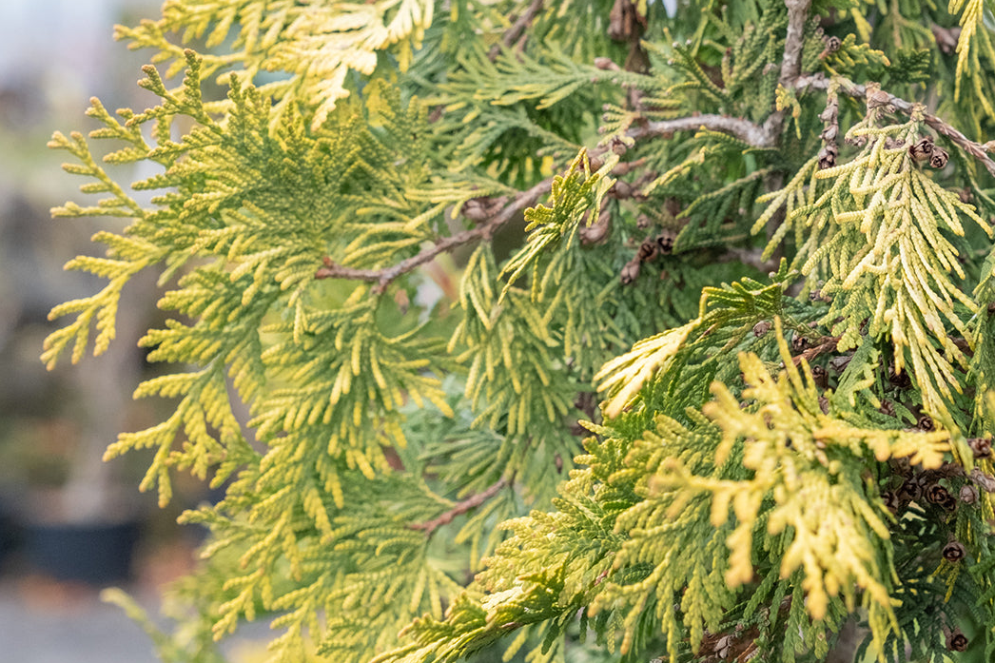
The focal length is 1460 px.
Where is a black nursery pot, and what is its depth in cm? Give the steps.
Position in the image: (83, 551)
Edges: (26, 548), (132, 552)
Span in pixels = sqrt((132 - 26)**2 + (552 - 548)**2) = 106 px
True span ~ 33.0 cm
Depth = focal length * true span / span in pixels = 1460 * 33.0 / 106 = 454.5 cm
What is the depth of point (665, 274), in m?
1.83
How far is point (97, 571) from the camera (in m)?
4.55
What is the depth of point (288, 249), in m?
1.75
